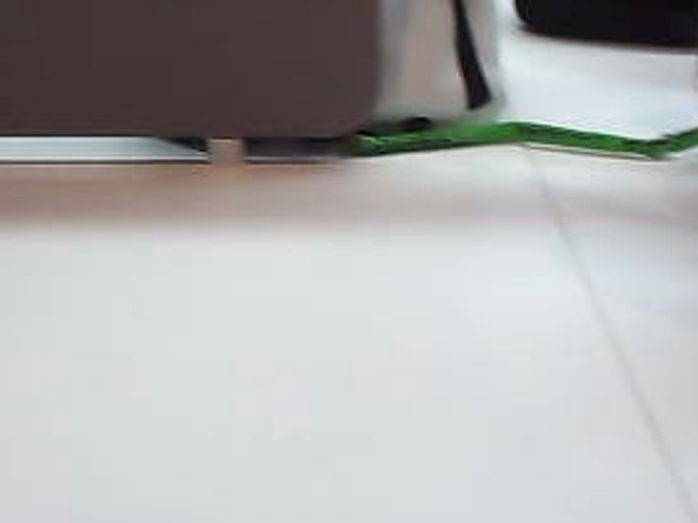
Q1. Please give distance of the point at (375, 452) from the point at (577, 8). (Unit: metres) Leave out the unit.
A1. 0.688

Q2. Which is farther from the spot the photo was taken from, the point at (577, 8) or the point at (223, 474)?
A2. point at (577, 8)

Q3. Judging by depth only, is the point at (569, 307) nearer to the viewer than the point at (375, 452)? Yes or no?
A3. no

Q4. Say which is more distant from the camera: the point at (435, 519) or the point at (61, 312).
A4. point at (61, 312)

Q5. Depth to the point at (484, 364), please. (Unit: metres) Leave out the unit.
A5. 0.506

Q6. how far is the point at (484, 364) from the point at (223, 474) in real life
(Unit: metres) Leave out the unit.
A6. 0.135

